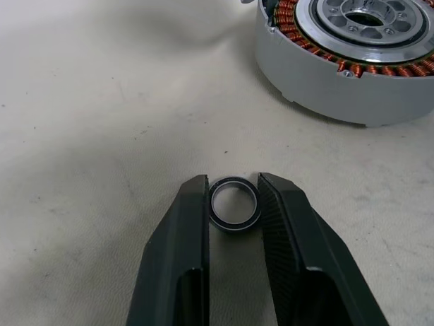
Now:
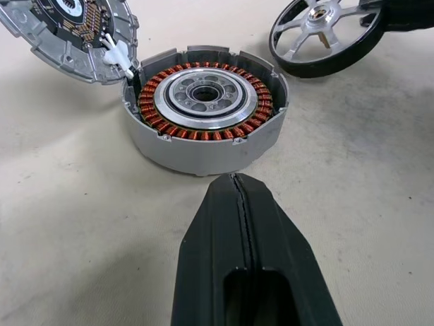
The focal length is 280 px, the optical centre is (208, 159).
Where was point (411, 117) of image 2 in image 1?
out of view
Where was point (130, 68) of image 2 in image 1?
out of view
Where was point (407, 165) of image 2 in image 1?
out of view
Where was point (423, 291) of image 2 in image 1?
out of view
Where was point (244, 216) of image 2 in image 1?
on the gripper
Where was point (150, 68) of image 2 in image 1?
out of view
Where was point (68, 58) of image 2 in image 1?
out of view
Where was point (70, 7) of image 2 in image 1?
out of view
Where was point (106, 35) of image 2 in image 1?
out of view
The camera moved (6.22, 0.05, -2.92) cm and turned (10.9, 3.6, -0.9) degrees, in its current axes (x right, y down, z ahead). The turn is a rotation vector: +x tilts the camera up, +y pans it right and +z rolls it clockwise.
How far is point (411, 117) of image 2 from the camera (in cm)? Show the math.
In image 1: out of view, so can't triangulate
Estimated depth ≈ 18.8 cm
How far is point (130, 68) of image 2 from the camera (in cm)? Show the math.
In image 1: out of view, so can't triangulate
Estimated depth ≈ 16.4 cm
